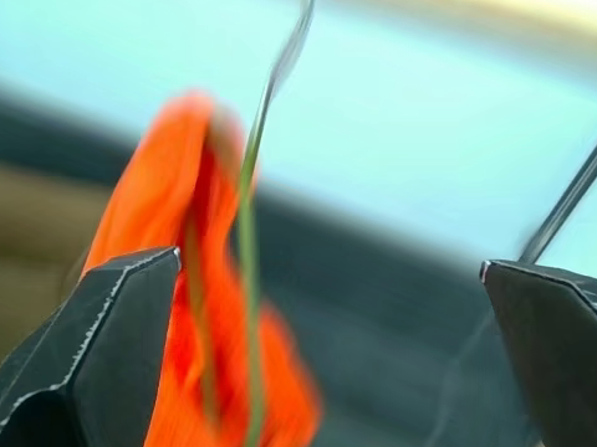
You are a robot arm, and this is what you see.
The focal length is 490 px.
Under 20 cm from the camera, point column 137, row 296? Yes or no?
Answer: Yes.
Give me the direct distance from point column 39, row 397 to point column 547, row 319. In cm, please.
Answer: 7.7 cm.
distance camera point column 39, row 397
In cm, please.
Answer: 5.7 cm.
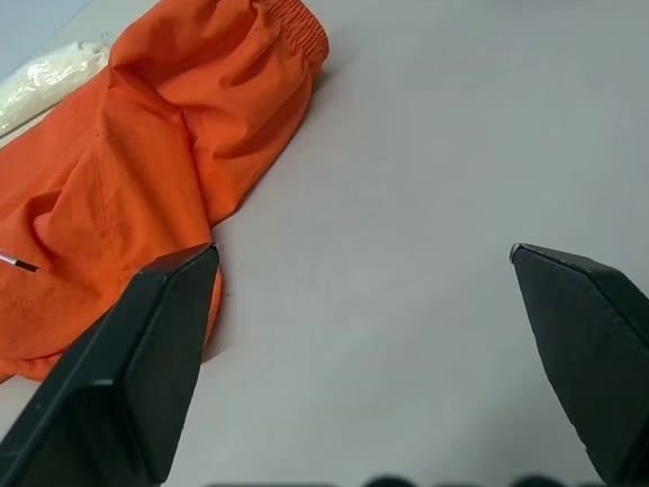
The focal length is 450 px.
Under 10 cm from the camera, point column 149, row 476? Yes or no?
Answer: Yes.
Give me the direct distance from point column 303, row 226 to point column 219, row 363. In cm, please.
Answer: 8.4 cm.
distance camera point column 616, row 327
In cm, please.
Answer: 6.8 cm.
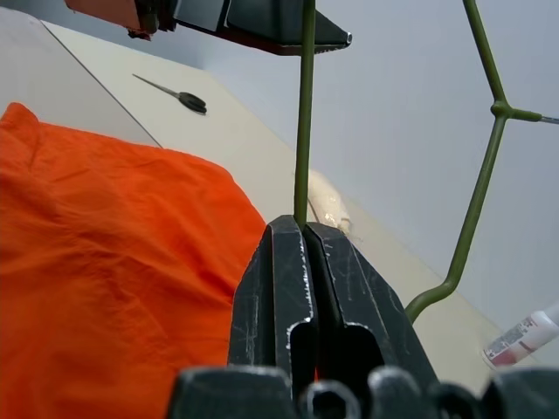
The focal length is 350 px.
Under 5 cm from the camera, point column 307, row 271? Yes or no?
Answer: No.
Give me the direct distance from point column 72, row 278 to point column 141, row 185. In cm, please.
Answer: 14.3 cm.
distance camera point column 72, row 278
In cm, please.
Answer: 22.2 cm.
